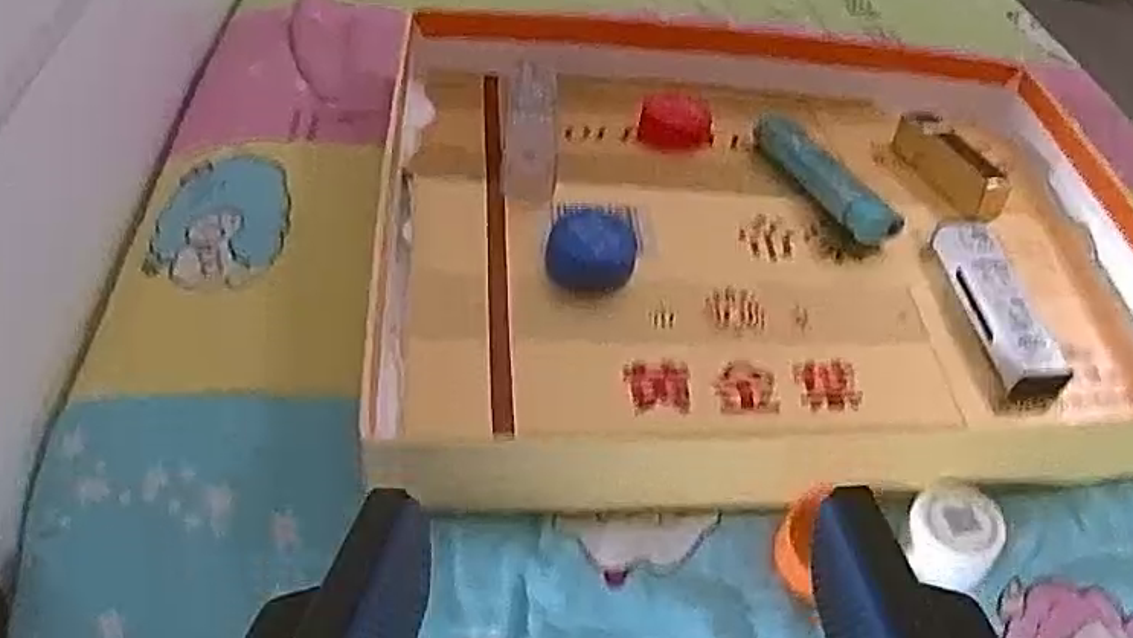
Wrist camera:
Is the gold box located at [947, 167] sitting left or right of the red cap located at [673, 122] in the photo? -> right
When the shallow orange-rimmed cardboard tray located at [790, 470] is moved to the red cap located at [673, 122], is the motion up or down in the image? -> up
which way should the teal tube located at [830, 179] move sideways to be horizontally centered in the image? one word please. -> left
